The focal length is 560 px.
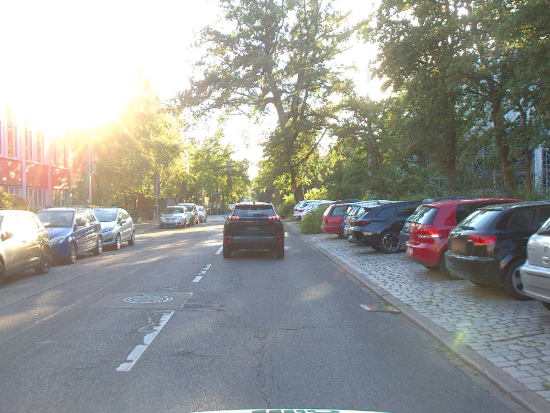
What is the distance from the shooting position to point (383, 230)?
16357 mm

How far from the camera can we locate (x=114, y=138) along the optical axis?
39.5m

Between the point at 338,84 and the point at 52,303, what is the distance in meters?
29.4

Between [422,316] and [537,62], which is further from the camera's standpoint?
[537,62]

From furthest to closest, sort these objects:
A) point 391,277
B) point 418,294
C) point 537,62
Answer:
point 537,62
point 391,277
point 418,294

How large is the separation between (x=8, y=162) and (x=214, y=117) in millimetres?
15282

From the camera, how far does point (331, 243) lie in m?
21.9

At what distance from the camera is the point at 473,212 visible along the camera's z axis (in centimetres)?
957

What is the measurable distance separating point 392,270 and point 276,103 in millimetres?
35184

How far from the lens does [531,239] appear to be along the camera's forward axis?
7.23 metres

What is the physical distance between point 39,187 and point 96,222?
24.0m

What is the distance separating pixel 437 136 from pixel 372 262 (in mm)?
12680

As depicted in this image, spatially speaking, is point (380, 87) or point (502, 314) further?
point (380, 87)

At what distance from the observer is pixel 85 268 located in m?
13.6

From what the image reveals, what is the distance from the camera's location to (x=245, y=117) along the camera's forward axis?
48.2 m

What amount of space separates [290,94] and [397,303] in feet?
116

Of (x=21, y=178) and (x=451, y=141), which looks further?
(x=21, y=178)

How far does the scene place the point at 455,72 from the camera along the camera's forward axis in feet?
56.4

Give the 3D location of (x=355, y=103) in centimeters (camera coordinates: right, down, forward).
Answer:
(506, -615, 3471)

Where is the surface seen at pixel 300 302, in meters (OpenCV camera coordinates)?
(0.40, 1.42, 8.70)

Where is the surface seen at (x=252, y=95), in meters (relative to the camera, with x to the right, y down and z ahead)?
(-1.69, -7.86, 41.14)

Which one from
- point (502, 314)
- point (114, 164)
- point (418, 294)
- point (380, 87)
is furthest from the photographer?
point (114, 164)

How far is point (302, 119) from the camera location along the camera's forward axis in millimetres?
46468
